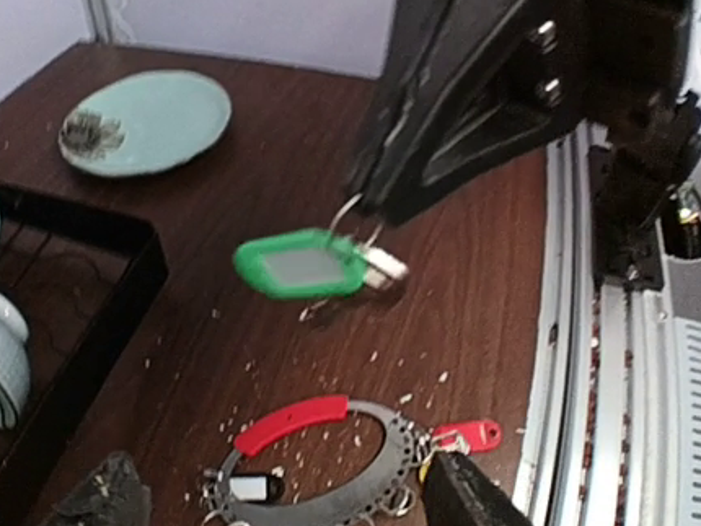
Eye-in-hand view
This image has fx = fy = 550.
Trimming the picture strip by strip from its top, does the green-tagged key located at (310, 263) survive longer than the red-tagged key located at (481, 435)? no
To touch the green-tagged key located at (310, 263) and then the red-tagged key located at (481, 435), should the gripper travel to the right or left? right
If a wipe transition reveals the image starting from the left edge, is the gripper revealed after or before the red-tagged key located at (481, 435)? before
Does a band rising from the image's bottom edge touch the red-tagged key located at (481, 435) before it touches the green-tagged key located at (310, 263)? yes
